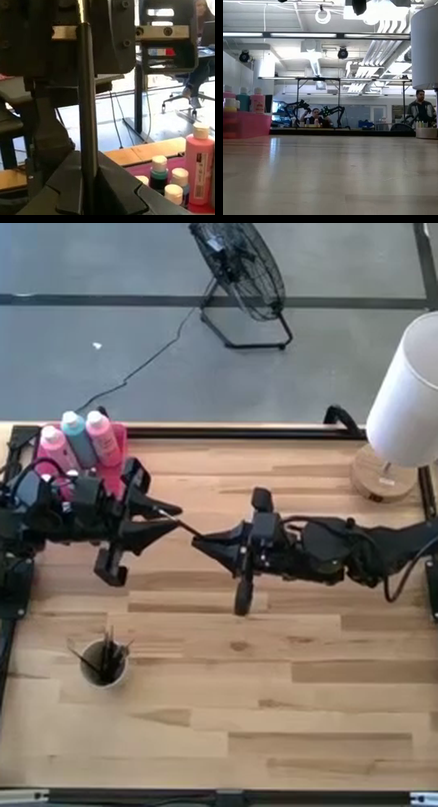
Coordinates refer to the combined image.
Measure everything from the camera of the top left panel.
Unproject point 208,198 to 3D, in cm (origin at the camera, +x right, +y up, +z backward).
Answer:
(19.0, -17.4, -53.6)

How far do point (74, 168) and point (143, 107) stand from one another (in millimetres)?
3331

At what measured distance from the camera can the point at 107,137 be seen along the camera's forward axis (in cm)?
268.9

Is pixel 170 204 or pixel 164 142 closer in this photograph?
pixel 170 204

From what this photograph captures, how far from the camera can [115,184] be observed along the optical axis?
0.074 meters

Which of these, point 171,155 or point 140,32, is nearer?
point 140,32

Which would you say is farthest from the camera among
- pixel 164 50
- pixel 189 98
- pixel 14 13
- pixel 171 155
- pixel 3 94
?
pixel 189 98

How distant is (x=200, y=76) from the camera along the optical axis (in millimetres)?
2967

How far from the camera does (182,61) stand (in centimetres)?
20.3

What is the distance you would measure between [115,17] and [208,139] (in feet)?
1.299

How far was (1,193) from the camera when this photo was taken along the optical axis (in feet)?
1.823

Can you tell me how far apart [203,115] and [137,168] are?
274.7 centimetres

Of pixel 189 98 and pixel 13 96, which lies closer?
pixel 13 96

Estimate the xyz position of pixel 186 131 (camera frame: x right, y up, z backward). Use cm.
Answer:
(75.8, -24.1, -277.3)

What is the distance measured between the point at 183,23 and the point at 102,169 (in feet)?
0.504

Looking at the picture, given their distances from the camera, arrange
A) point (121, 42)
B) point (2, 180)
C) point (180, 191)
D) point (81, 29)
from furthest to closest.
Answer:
point (2, 180)
point (180, 191)
point (121, 42)
point (81, 29)

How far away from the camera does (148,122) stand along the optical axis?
3.018 meters

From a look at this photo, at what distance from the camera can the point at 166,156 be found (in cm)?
71.9

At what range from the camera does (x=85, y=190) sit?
0.084 meters

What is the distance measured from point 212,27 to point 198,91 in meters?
0.770

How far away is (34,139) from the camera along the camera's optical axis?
0.505 metres

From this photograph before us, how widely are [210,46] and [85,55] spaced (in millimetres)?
2704

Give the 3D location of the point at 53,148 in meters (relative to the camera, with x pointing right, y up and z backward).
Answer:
(-0.107, -0.080, -0.505)
